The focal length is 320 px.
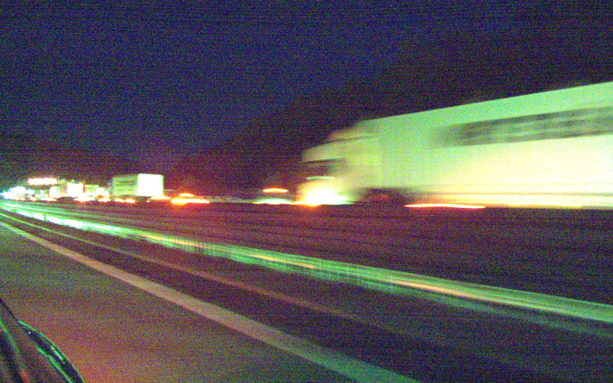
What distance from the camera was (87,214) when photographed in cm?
1144

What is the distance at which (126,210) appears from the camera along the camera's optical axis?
913 cm

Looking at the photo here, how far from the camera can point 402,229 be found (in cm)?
383

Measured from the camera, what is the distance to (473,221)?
3.32 metres

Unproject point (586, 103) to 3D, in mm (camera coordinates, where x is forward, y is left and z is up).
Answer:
(8144, -7268, 2168)

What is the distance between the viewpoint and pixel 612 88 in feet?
25.8

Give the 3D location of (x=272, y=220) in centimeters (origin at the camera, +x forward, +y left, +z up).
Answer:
(532, 49, -49)

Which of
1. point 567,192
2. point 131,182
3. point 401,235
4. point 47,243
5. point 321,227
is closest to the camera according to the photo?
point 401,235

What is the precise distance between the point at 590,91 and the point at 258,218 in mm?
8996

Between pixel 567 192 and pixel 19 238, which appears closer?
pixel 567 192

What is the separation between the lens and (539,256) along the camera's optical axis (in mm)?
2953

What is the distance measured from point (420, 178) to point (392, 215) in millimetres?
7335

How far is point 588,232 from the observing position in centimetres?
271

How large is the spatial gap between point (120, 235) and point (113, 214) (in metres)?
1.11

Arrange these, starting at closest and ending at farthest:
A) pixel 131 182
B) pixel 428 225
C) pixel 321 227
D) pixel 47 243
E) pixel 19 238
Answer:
pixel 428 225 → pixel 321 227 → pixel 47 243 → pixel 19 238 → pixel 131 182

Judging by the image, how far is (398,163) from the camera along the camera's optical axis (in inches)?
448

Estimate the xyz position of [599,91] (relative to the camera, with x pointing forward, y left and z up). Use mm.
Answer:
(8002, -7469, 2429)

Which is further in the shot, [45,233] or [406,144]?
[45,233]

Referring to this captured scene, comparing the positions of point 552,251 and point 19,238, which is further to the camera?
point 19,238

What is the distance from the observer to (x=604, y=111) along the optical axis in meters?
7.99

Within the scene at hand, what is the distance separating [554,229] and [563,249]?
0.18m

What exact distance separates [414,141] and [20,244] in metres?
13.4

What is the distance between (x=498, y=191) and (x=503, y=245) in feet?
24.2
